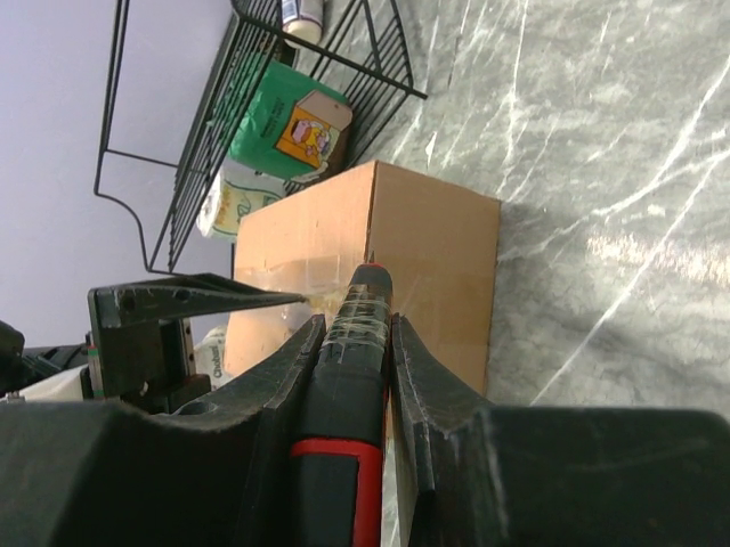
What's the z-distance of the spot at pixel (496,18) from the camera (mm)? about 336 mm
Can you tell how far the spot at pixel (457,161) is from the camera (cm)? about 35.2 cm
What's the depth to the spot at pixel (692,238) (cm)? about 20.4 cm
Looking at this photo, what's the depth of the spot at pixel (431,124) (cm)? about 38.8 cm
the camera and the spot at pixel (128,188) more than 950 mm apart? no
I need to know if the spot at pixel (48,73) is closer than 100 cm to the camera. yes
